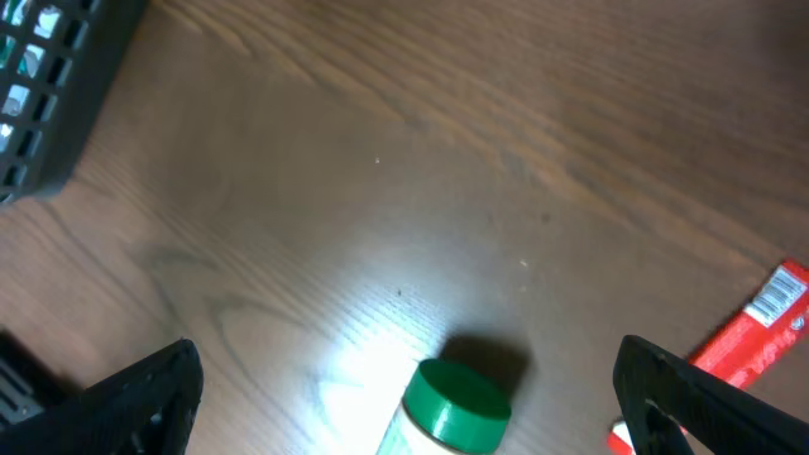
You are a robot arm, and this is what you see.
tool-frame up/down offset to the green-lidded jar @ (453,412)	12 centimetres down
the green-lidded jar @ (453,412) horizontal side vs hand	right
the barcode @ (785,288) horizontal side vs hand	right
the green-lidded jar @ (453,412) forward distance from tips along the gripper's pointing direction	10 centimetres
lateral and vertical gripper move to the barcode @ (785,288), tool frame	22 centimetres right and 6 centimetres down
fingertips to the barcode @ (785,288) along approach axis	13 centimetres
